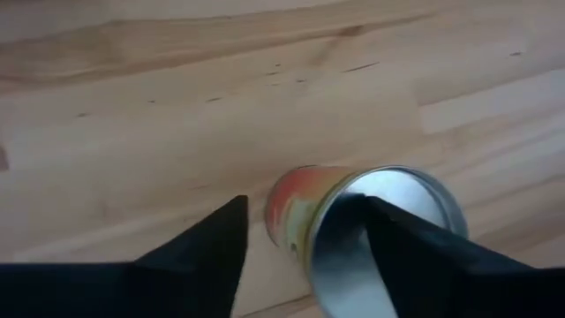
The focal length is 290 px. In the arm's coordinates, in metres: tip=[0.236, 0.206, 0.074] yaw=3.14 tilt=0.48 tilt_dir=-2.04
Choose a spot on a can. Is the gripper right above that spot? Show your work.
Can: pixel (319, 232)
Going straight down, the gripper lands at: (310, 211)
Error right in the picture ≈ -0.001 m
Error up in the picture ≈ -0.006 m
Picture right, in the arm's axes = (cos(yaw), sin(yaw)) = (cos(3.14), sin(3.14)) = (-1.000, 0.002)
Picture up, in the arm's axes = (-sin(yaw), cos(yaw)) = (-0.002, -1.000)
Move = error right × picture right + error up × picture up = -0.001 × (-1.000, 0.002) + (-0.006) × (-0.002, -1.000) = (0.001, 0.006) m
Target = tip + move = (0.236, 0.206) + (0.001, 0.006) = (0.237, 0.212) m
Length of the move = √(0.001² + 0.006²) = 0.006 m
Lined up (within 0.02 m)? 0.006 < 0.02, so yes
